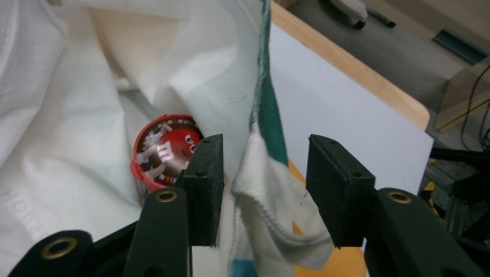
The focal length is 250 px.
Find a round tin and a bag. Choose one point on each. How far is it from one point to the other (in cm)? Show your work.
Round tin: at (169, 139), depth ≈ 18.2 cm
Bag: at (112, 62), depth ≈ 25.0 cm
Difference across the image ≈ 10.8 cm
Depth difference = 25.0 − 18.2 = 6.8 cm
Total distance = √(difference across the image² + depth difference²) = √(10.8² + 6.8²) = 12.8 cm
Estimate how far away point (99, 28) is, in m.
0.227
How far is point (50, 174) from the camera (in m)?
0.195
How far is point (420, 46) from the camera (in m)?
1.815
